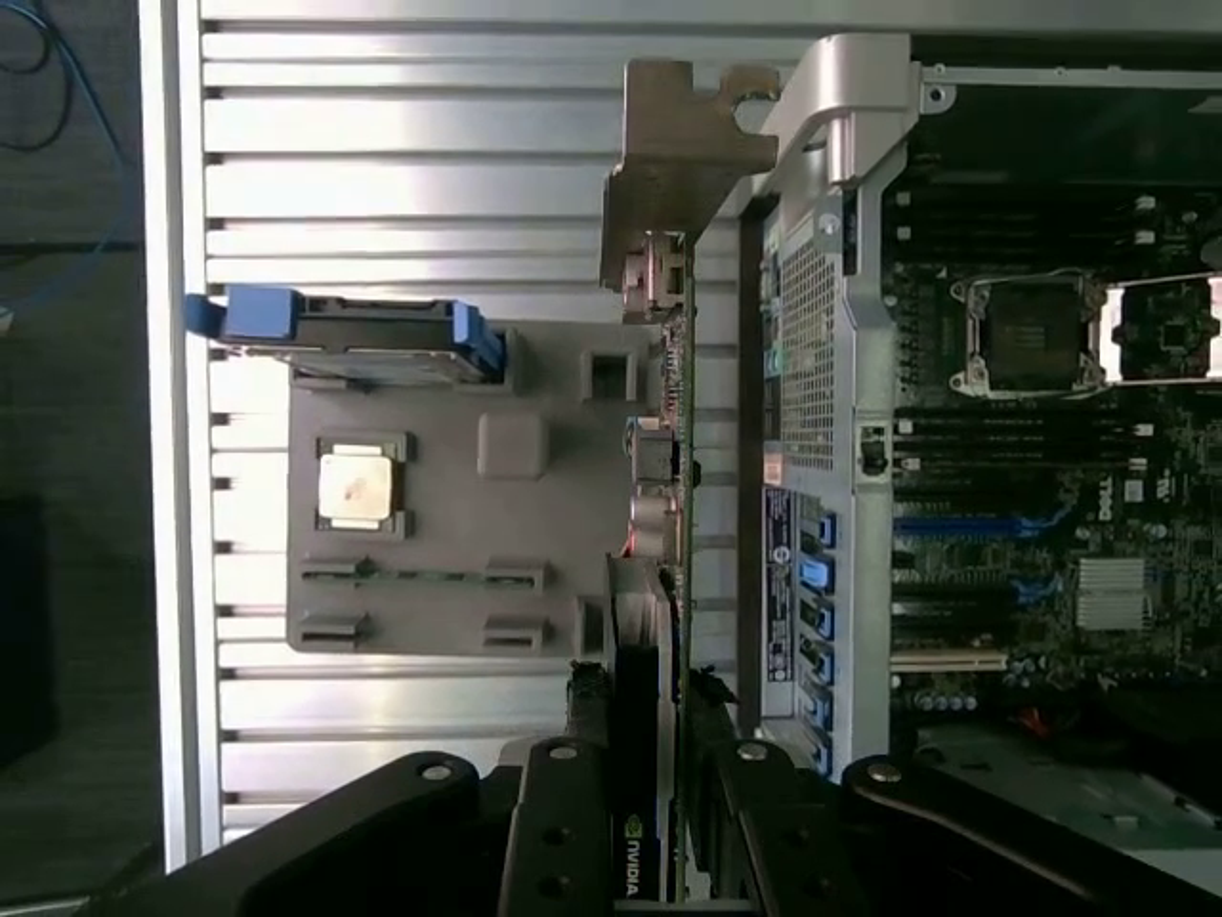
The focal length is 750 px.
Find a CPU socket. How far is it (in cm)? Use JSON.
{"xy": [1033, 325], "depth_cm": 45.7}
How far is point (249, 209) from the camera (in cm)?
46.5
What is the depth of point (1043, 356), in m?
0.46
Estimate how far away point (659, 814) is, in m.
0.13
